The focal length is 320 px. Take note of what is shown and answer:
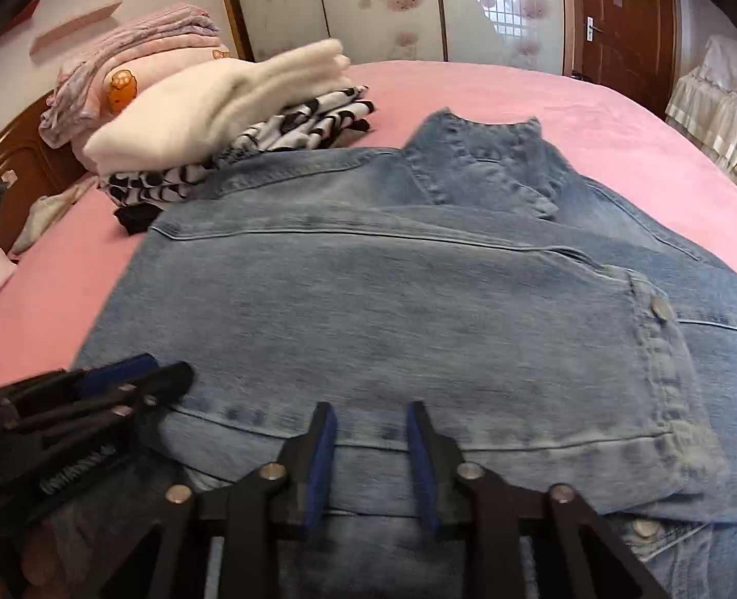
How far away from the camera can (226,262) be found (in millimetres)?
189

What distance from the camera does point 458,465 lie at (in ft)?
0.26

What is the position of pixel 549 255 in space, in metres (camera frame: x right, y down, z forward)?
(0.104, -0.028, 0.160)

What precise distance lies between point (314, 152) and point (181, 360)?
0.20 m

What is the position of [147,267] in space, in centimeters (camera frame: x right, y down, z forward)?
(-18.1, -3.1, 21.3)

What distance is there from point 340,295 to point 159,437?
11.6cm

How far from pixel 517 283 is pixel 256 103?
269 millimetres

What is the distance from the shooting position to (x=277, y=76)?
9.95 inches

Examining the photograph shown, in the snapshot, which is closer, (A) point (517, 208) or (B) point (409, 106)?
(A) point (517, 208)

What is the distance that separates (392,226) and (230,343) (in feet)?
0.38

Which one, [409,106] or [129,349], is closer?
[129,349]

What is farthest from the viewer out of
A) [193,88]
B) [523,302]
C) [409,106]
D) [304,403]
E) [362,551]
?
[409,106]

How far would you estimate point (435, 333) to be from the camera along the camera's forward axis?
5.50 inches

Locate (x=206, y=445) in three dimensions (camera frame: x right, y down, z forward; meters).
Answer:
(-0.071, 0.062, 0.114)

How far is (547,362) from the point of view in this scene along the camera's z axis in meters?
0.12

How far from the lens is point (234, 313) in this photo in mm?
159

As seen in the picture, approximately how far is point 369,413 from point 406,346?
3.5cm

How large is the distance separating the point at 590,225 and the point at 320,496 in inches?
9.37

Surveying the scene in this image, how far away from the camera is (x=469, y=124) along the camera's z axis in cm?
26.2

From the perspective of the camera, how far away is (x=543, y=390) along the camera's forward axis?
4.54 inches

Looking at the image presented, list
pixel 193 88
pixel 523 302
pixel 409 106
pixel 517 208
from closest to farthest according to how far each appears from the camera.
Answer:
pixel 523 302, pixel 517 208, pixel 193 88, pixel 409 106

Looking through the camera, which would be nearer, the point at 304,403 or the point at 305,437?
the point at 305,437

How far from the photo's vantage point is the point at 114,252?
300mm
